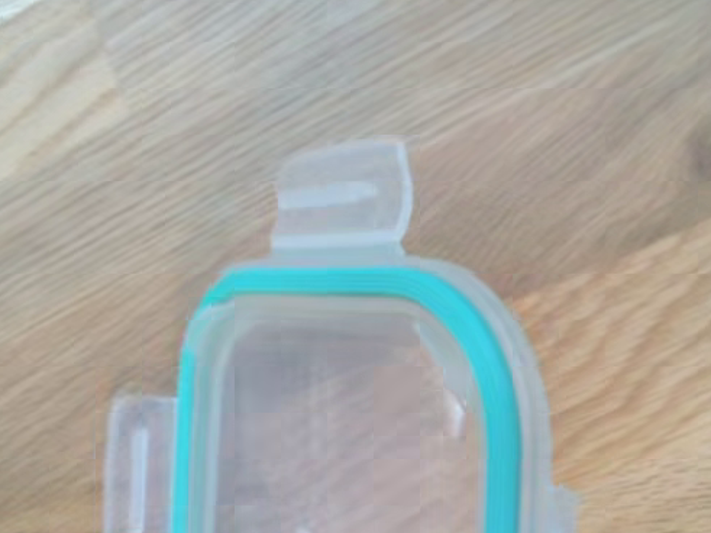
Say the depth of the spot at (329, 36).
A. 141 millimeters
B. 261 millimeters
B
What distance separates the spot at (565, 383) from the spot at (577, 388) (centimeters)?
0.3 centimeters
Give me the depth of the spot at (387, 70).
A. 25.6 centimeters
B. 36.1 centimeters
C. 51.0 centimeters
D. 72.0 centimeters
A
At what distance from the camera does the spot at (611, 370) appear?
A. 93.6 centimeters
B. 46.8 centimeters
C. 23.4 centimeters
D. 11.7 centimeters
C
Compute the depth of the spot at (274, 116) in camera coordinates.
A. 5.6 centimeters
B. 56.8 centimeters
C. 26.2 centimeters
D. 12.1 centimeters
C
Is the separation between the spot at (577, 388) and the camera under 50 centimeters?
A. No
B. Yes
B
